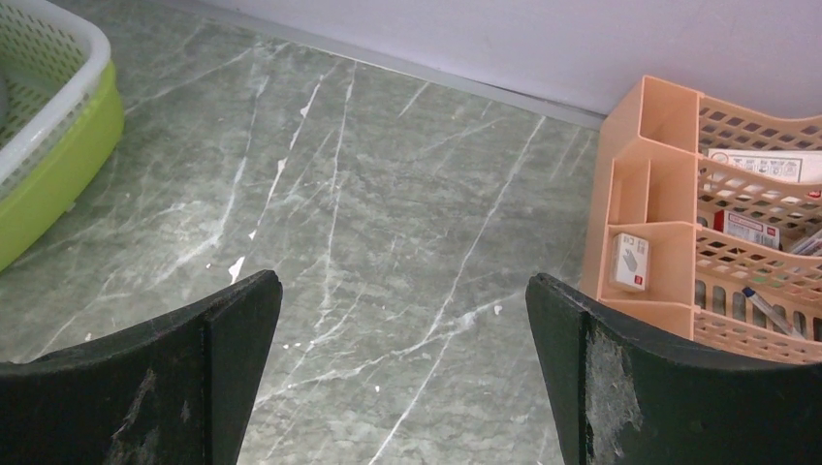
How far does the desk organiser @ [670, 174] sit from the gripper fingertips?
41.0 cm

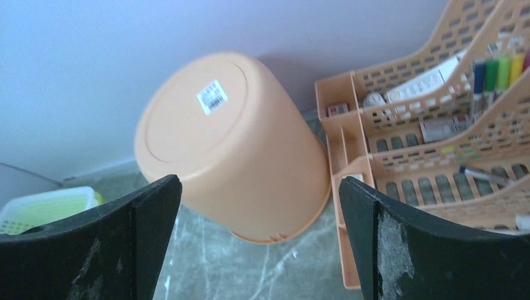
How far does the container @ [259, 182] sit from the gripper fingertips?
16.7 cm

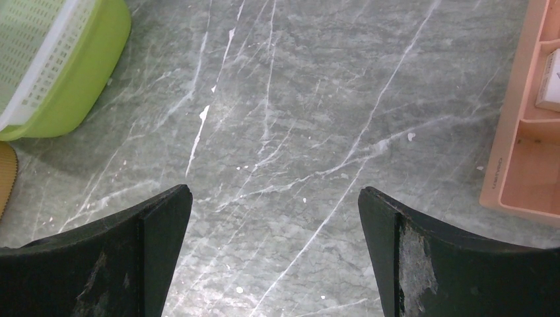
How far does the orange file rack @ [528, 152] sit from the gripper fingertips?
29.3 cm

